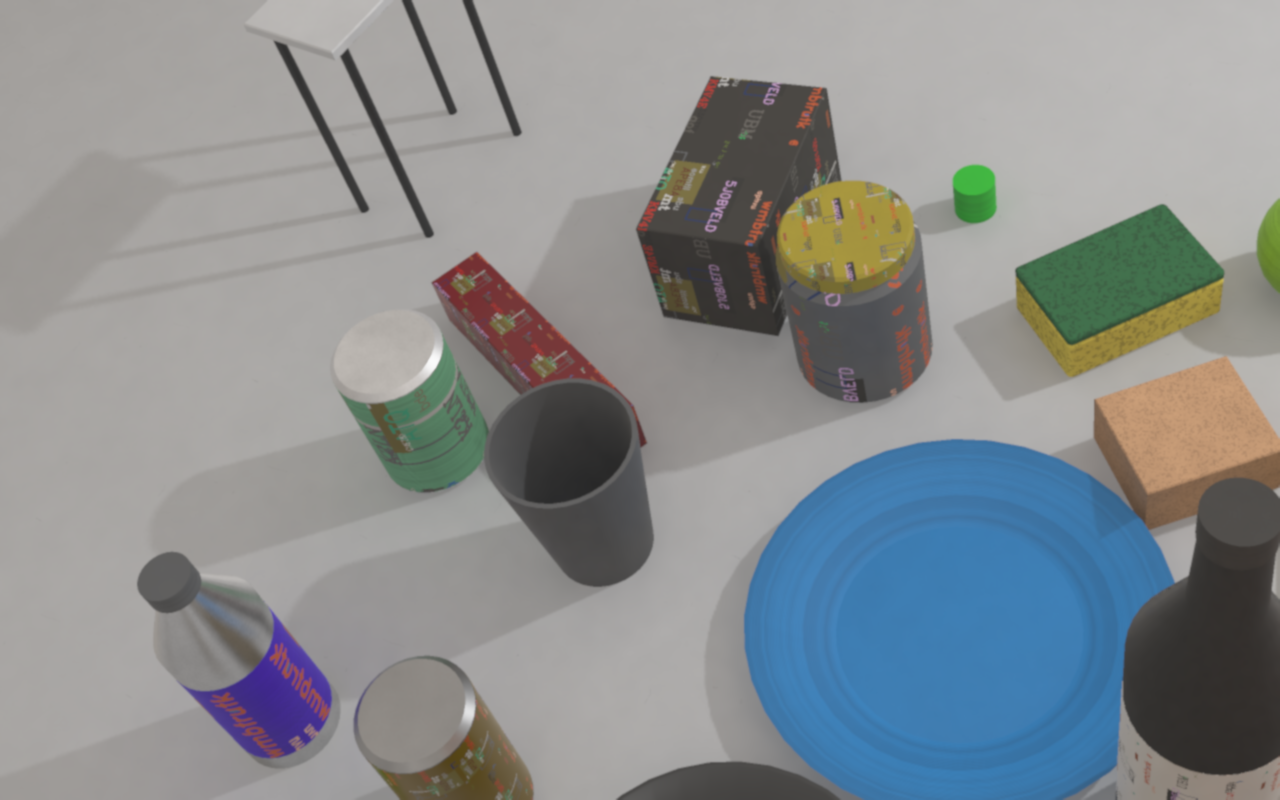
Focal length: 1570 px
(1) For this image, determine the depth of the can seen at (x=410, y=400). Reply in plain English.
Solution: Relative to the camera, the can seen at (x=410, y=400) sits at a depth of 0.968 m.
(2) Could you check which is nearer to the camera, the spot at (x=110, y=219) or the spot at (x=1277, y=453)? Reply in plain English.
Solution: In this photo, of the spot at (x=110, y=219) and the spot at (x=1277, y=453), the one closer to the camera is the spot at (x=1277, y=453).
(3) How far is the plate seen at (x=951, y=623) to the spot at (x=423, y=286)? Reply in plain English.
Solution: The real-world distance between the plate seen at (x=951, y=623) and the spot at (x=423, y=286) is approximately 0.476 m.
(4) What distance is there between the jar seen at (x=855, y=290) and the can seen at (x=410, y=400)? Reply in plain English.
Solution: Going straight from the jar seen at (x=855, y=290) to the can seen at (x=410, y=400) covers 0.279 m.
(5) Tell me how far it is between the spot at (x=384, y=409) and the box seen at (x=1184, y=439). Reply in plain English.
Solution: Measured point to point, the spot at (x=384, y=409) and the box seen at (x=1184, y=439) are 0.474 m apart.
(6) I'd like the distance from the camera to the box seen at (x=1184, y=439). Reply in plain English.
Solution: Looking through the camera, the box seen at (x=1184, y=439) is about 0.902 m away.
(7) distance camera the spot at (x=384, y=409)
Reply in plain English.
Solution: The camera's distance to the spot at (x=384, y=409) comes out to 0.968 m.
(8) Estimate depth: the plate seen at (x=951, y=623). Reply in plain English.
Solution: The plate seen at (x=951, y=623) has a depth from the camera of 0.905 m.
